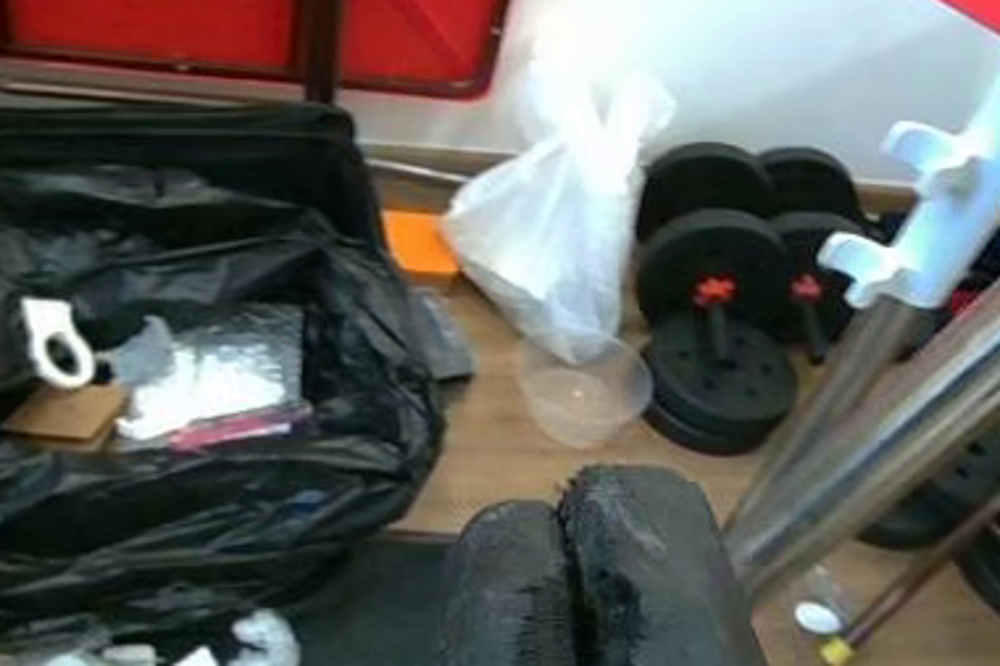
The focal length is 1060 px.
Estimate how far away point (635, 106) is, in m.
1.228
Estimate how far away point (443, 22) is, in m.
1.217
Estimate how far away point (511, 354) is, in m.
1.250
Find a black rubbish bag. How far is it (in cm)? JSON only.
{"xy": [6, 538], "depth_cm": 79.0}
